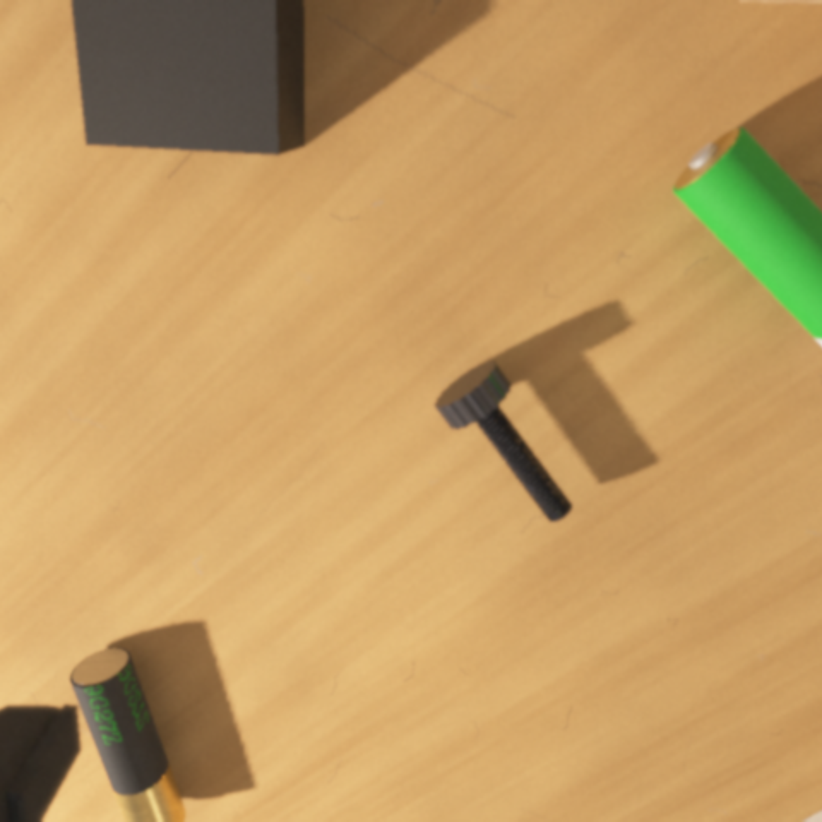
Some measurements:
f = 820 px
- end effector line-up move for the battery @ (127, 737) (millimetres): left by 72, then down by 65
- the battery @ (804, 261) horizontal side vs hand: right
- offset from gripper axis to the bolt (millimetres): right by 7, then up by 21
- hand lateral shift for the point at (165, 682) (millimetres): left by 66
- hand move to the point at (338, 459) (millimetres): left by 21, then up by 4, then forward by 83
